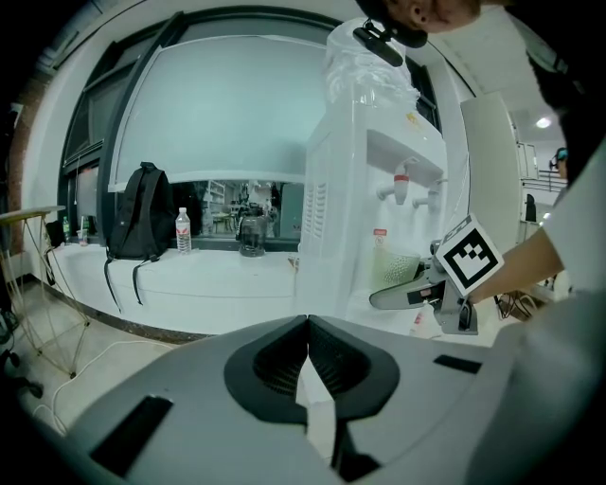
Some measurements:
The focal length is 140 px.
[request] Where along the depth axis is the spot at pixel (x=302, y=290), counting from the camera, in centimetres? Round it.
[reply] Somewhere near 42 cm.
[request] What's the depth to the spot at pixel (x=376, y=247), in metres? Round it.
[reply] 0.25 m or so.
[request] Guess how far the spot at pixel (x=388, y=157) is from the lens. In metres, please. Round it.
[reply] The camera is 0.22 m from the spot at pixel (x=388, y=157).
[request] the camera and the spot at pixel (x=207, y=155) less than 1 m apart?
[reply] Yep.
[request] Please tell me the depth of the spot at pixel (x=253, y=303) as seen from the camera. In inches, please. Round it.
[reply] I'd estimate 19 in.
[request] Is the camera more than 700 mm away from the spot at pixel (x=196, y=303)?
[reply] Nope.
